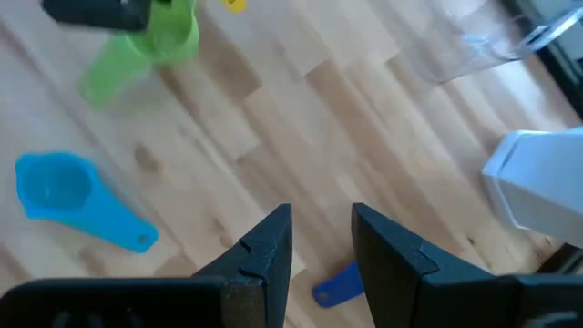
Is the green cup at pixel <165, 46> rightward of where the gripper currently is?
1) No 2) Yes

1)

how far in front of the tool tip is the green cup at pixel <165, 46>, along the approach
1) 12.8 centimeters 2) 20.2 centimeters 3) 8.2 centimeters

2)

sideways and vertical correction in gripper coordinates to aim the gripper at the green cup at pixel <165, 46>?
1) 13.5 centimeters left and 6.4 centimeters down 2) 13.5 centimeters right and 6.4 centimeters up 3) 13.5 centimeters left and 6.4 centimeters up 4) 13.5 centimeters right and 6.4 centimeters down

3)

